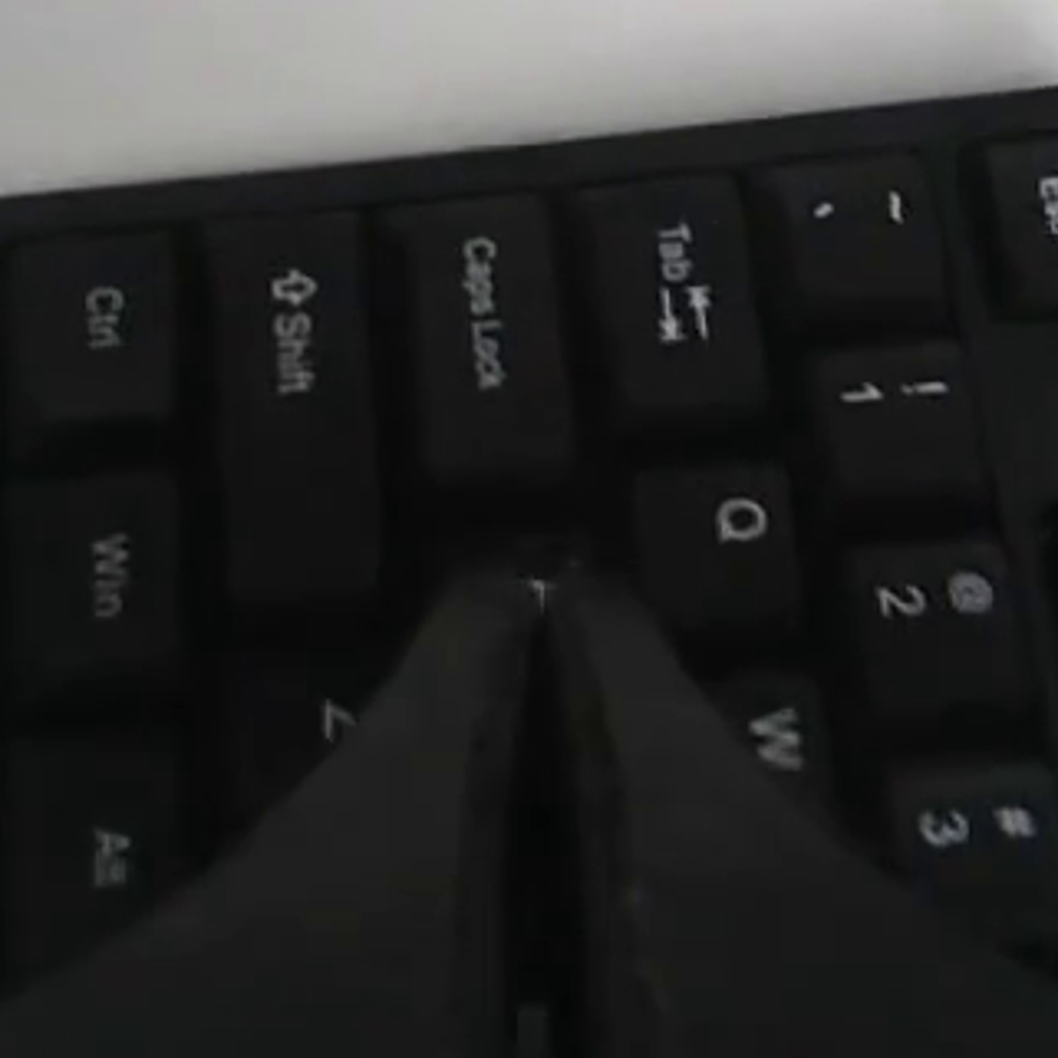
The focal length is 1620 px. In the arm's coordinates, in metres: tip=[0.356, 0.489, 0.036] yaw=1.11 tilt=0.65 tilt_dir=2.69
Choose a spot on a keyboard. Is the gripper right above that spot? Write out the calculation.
Keyboard: pixel (901, 390)
Where the gripper would land: (524, 778)
Error right in the picture ≈ 0.035 m
Error up in the picture ≈ 0.035 m
Picture right, in the arm's axes = (cos(yaw), sin(yaw)) = (cos(1.11), sin(1.11)) = (0.445, 0.896)
Picture up, in the arm's axes = (-sin(yaw), cos(yaw)) = (-0.896, 0.445)
Move = error right · picture right + error up · picture up = 0.035 · (0.445, 0.896) + 0.035 · (-0.896, 0.445) = (-0.016, 0.047) m
Target = tip + move = (0.356, 0.489) + (-0.016, 0.047) = (0.340, 0.536) m
Distance to move = √((-0.016)² + 0.047²) = 0.050 m
Lined up (within 0.02 m)? 0.050 ≥ 0.02, so no
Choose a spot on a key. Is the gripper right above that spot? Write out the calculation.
Key: pixel (288, 275)
Where the gripper would land: (524, 778)
Error right in the picture ≈ -0.024 m
Error up in the picture ≈ 0.047 m
Picture right, in the arm's axes = (cos(yaw), sin(yaw)) = (cos(1.11), sin(1.11)) = (0.445, 0.896)
Picture up, in the arm's axes = (-sin(yaw), cos(yaw)) = (-0.896, 0.445)
Move = error right · picture right + error up · picture up = -0.024 · (0.445, 0.896) + 0.047 · (-0.896, 0.445) = (-0.053, -0.001) m
Target = tip + move = (0.356, 0.489) + (-0.053, -0.001) = (0.303, 0.488) m
Distance to move = √((-0.053)² + (-0.001)²) = 0.053 m
Lined up (within 0.02 m)? 0.053 ≥ 0.02, so no
